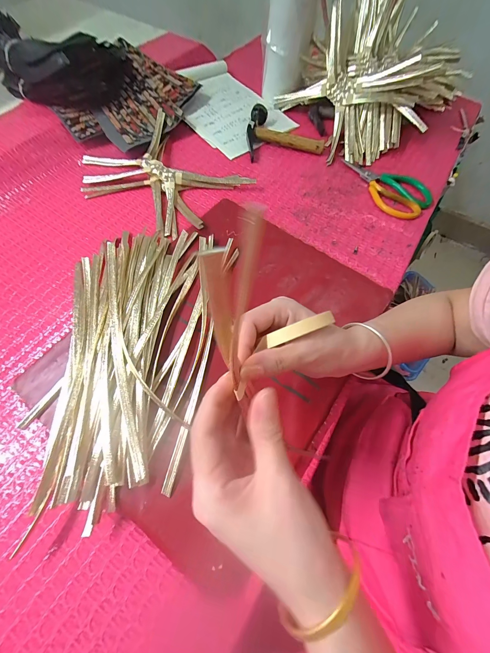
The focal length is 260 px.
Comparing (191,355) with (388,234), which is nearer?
(191,355)

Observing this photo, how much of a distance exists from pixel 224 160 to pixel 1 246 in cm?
40.4

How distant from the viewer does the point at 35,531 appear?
261 mm

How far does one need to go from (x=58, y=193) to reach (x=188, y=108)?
0.314 m

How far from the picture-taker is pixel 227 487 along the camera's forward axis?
0.457 feet

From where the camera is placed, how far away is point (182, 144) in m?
0.536

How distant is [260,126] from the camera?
0.531 m

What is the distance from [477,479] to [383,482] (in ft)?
0.498

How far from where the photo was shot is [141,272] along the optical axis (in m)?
0.351

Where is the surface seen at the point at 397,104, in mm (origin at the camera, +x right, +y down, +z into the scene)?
(289, -421, 497)

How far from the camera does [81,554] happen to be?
0.827ft

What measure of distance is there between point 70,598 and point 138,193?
0.535 meters

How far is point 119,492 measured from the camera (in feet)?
0.859

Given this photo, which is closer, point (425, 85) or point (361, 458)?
point (361, 458)

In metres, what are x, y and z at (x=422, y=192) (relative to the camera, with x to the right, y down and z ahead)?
(0.319, -0.242, 0.473)

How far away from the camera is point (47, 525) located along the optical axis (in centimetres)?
26.2

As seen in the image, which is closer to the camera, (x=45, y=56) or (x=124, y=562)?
(x=124, y=562)

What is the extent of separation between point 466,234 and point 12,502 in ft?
6.636

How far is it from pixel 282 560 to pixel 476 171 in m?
1.570

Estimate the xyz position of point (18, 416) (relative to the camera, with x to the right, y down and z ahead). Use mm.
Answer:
(-261, 104, 303)

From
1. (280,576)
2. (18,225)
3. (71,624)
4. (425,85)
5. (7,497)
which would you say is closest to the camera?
(280,576)

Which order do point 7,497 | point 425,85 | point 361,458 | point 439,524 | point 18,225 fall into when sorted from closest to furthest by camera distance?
1. point 439,524
2. point 7,497
3. point 361,458
4. point 18,225
5. point 425,85

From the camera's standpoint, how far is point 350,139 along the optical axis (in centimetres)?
50.8
